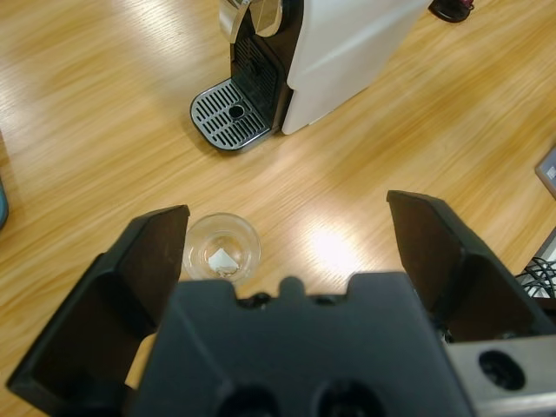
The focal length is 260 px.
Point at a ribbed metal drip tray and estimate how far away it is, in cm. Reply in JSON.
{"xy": [224, 115], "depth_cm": 31.7}
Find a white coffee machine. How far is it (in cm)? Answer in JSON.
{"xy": [304, 56], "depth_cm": 21.4}
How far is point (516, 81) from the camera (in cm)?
47.4
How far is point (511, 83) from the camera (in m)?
0.469
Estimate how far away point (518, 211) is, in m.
0.416
